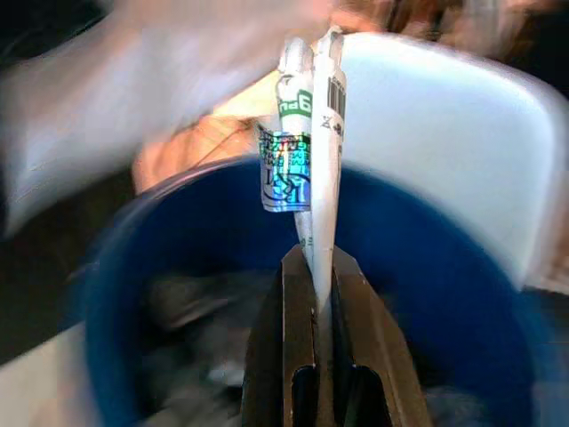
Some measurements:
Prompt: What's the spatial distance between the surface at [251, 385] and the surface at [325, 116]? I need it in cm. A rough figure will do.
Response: Just about 7 cm.

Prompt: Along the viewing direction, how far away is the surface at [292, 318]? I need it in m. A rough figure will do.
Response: It's 0.07 m away.

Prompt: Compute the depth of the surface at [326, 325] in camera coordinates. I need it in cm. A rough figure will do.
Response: Estimated at 8 cm.

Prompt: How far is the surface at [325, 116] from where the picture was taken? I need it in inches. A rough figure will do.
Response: I'd estimate 4 in.

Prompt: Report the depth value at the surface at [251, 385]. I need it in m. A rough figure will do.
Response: I'd estimate 0.06 m.

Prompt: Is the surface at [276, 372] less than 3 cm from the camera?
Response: Nope

